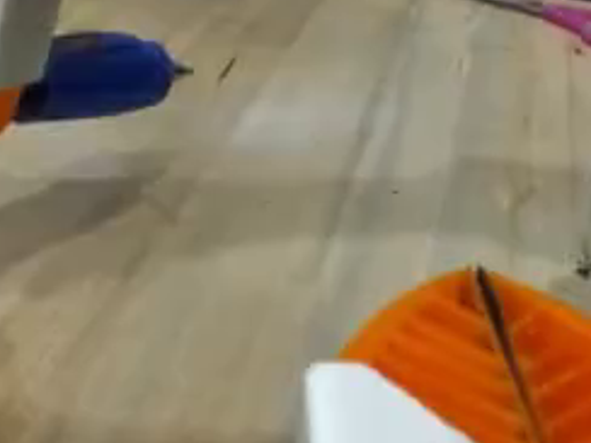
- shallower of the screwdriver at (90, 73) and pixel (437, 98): the screwdriver at (90, 73)
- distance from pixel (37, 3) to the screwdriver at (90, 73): 121 millimeters
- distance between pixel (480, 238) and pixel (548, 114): 199 millimeters
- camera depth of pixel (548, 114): 681 millimeters
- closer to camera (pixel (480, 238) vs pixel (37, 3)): pixel (37, 3)
